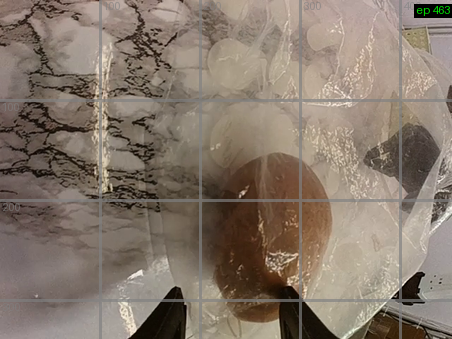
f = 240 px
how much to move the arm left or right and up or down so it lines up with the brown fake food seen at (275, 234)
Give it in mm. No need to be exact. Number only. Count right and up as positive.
(18, 25)
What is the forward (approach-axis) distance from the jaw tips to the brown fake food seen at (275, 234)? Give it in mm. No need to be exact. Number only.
14
